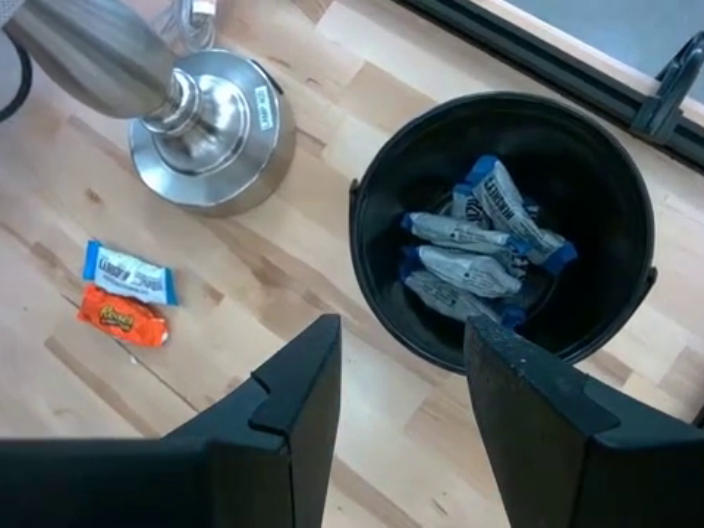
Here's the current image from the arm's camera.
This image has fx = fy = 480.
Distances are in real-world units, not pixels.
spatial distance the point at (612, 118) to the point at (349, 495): 33.2 centimetres
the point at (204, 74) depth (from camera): 36.5 centimetres
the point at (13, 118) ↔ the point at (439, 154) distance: 40.1 centimetres
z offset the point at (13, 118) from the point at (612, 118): 11.5 centimetres
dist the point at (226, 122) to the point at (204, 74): 4.8 centimetres
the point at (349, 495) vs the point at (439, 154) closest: the point at (439, 154)
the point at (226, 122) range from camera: 35.2 centimetres
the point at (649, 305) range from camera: 31.9 centimetres
